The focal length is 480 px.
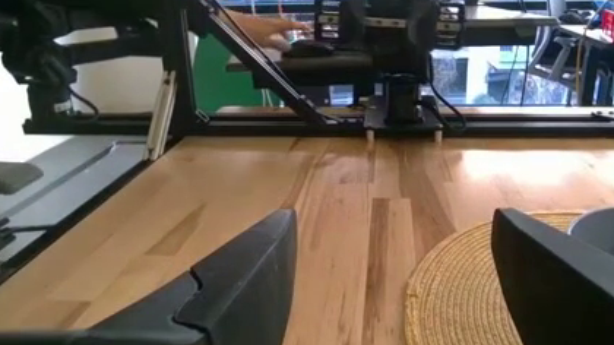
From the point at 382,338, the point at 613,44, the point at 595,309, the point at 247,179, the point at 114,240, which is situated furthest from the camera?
the point at 613,44

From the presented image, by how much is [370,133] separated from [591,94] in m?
2.507

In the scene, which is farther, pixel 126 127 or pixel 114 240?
pixel 126 127

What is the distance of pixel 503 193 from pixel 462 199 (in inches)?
2.03

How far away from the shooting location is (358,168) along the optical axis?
62.7 cm

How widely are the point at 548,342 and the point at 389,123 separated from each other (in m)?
0.664

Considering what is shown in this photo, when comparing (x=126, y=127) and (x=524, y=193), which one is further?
(x=126, y=127)

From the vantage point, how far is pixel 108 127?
822 millimetres

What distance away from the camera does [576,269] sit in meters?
0.071

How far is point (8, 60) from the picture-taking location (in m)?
0.771

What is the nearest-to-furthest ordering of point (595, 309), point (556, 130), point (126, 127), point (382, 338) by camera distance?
1. point (595, 309)
2. point (382, 338)
3. point (556, 130)
4. point (126, 127)

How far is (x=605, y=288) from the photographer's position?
64 mm

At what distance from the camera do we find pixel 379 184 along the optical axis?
1.904 ft

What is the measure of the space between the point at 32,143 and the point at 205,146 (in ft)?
0.965

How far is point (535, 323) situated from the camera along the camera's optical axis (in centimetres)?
8.4

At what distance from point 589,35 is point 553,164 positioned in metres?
2.103

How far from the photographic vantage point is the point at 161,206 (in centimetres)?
55.6

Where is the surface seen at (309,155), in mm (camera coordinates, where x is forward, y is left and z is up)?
(683, -5, 25)

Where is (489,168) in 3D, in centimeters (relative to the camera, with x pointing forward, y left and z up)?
(60.3, -24.0, 0.5)

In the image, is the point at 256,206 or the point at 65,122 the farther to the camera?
the point at 65,122

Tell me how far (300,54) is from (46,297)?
72.0 cm

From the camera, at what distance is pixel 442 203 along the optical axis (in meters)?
0.521

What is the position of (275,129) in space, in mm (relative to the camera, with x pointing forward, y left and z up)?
(769, 48, 70)
